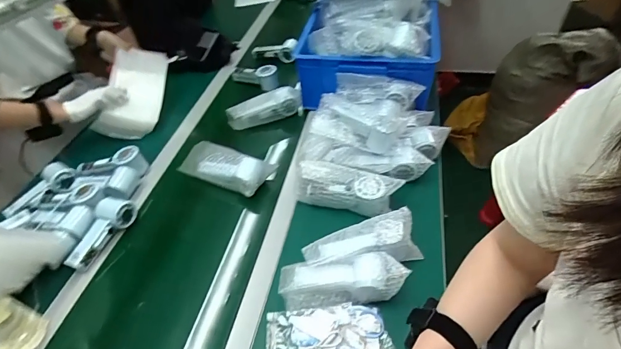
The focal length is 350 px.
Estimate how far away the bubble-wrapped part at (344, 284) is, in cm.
58.2
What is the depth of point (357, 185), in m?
0.68
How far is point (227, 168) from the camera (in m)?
0.77
